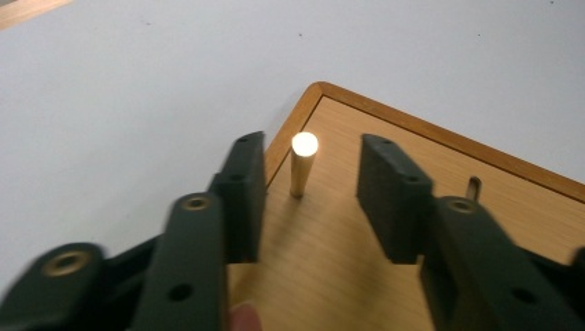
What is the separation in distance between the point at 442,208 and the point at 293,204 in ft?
0.251

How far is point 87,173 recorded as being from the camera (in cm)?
14.1

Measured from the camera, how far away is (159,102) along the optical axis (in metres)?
0.163

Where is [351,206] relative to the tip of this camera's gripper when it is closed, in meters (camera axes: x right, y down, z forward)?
(0.022, 0.023, 0.028)

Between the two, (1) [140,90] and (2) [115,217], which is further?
(1) [140,90]

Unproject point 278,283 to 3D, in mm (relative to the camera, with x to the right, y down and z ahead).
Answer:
(-5, 42, 108)

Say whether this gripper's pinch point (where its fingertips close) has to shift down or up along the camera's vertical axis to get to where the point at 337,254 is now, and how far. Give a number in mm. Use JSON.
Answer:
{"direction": "down", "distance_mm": 39}

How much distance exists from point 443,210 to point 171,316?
6.2 centimetres

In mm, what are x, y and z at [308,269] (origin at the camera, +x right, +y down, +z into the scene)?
(6, 39, 112)

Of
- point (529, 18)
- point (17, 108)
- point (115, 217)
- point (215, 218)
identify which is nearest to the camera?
point (215, 218)

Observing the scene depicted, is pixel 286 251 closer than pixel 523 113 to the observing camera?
Yes

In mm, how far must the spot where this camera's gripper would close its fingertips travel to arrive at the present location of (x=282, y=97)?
72

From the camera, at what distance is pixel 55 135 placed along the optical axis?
0.149 m

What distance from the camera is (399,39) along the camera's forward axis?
19.9 cm

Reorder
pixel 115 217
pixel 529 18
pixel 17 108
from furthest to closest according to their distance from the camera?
1. pixel 529 18
2. pixel 17 108
3. pixel 115 217

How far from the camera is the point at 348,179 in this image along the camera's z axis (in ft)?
0.479

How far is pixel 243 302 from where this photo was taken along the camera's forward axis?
103 mm

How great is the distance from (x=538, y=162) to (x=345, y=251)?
4.79 inches

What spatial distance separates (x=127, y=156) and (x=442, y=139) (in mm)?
162

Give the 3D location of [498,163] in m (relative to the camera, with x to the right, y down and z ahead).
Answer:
(0.107, -0.001, 0.155)

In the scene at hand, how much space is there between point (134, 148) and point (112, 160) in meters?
0.011

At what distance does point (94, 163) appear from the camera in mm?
143

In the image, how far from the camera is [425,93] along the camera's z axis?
17.7 centimetres

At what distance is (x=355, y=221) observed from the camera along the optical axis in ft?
0.417

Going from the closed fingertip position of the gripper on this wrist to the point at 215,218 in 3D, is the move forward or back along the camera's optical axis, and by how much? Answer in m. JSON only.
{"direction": "back", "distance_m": 0.039}

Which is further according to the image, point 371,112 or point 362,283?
point 371,112

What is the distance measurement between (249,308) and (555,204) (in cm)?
15.3
